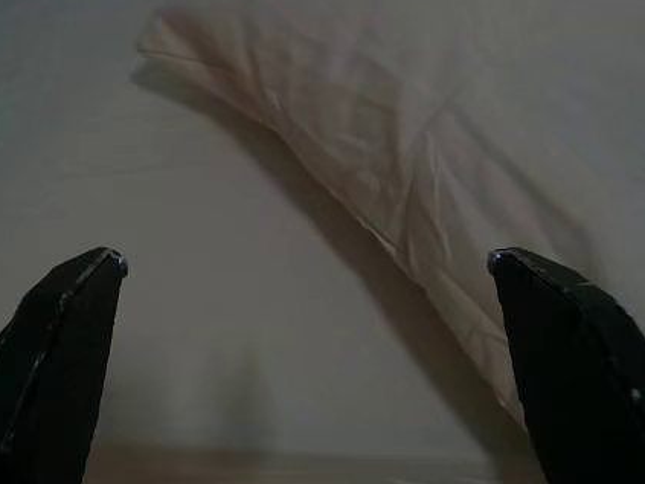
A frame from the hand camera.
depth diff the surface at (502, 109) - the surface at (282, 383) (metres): -0.09
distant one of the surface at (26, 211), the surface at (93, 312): surface at (26, 211)
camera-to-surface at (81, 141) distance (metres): 0.44
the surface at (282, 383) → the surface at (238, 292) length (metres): 0.06
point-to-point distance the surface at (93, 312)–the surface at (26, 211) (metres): 0.37
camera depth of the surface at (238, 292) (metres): 0.37
